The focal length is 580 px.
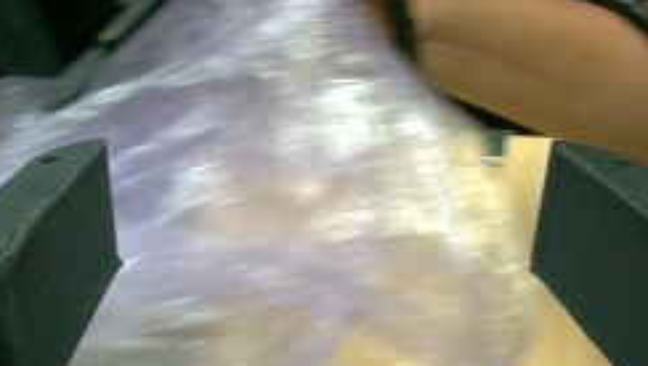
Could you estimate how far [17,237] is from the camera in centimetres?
6.7

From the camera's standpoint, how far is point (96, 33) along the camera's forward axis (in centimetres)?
137.3

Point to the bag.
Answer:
[248, 247]

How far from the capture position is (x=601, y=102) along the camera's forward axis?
0.987 ft

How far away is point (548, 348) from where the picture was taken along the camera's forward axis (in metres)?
0.367

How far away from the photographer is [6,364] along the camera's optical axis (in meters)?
0.066

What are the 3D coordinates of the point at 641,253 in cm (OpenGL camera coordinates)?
(4.1, -0.9, -7.9)

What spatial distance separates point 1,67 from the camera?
1399 mm

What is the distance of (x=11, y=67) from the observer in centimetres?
140.7

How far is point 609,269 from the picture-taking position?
3.37 inches

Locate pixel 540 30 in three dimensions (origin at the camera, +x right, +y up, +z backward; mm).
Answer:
(107, 76, -293)
